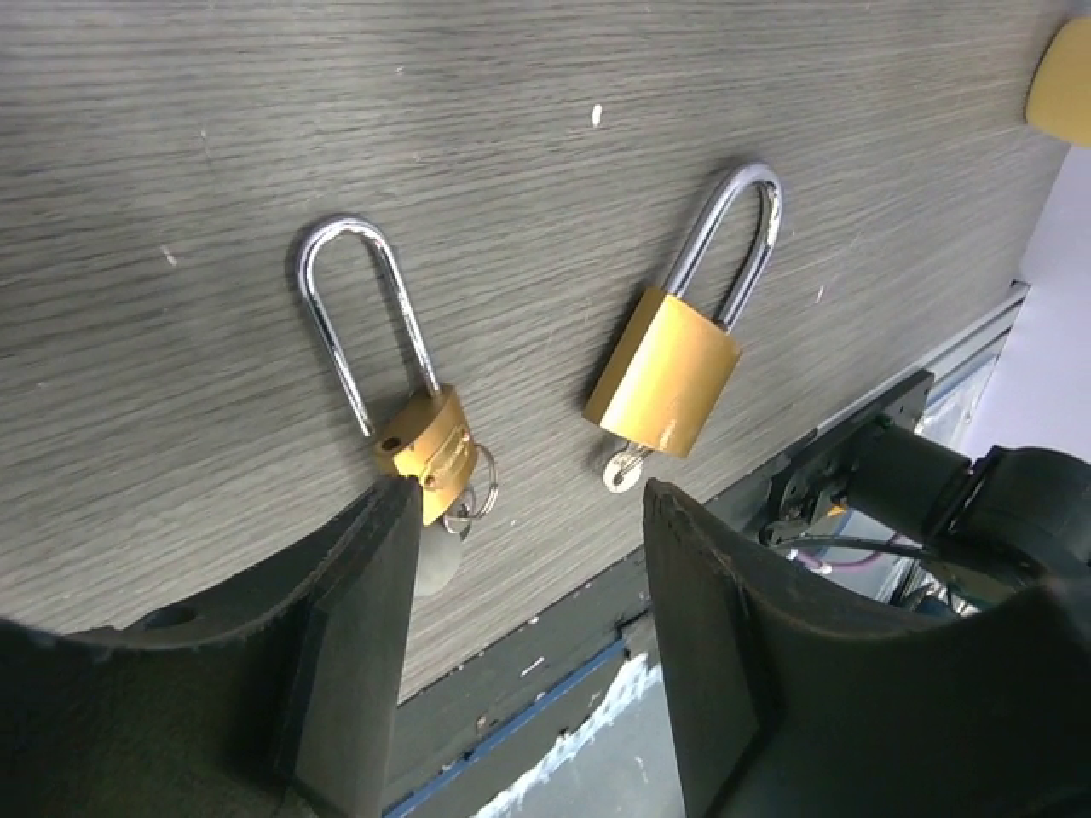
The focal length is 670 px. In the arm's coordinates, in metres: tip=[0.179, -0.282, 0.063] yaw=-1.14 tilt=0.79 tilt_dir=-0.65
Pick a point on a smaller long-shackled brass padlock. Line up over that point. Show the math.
Smaller long-shackled brass padlock: pixel (428, 447)
Going straight down, the gripper lands at: (436, 426)
Error right in the picture ≈ -0.004 m
Error up in the picture ≈ -0.004 m
Picture right, in the arm's axes = (cos(yaw), sin(yaw)) = (cos(-1.14), sin(-1.14)) = (0.418, -0.909)
Picture up, in the arm's axes = (-sin(yaw), cos(yaw)) = (0.909, 0.418)
Move = error right * picture right + error up * picture up = -0.004 * (0.418, -0.909) + (-0.004) * (0.909, 0.418) = (-0.005, 0.002) m
New position = tip + move = (0.179, -0.282) + (-0.005, 0.002) = (0.174, -0.280) m
Length of the move = sqrt((-0.005)^2 + 0.002^2) = 0.005 m
Lined up already (within 0.02 m)? 0.005 < 0.02, so yes
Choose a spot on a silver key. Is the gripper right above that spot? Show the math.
Silver key: pixel (623, 466)
Going straight down, the gripper lands at: (436, 426)
Error right in the picture ≈ 0.082 m
Error up in the picture ≈ -0.055 m
Picture right, in the arm's axes = (cos(yaw), sin(yaw)) = (cos(-1.14), sin(-1.14)) = (0.418, -0.909)
Picture up, in the arm's axes = (-sin(yaw), cos(yaw)) = (0.909, 0.418)
Move = error right * picture right + error up * picture up = 0.082 * (0.418, -0.909) + (-0.055) * (0.909, 0.418) = (-0.016, -0.098) m
New position = tip + move = (0.179, -0.282) + (-0.016, -0.098) = (0.163, -0.380) m
Length of the move = sqrt((-0.016)^2 + (-0.098)^2) = 0.099 m
Lined up (within 0.02 m)? 0.099 >= 0.02, so no
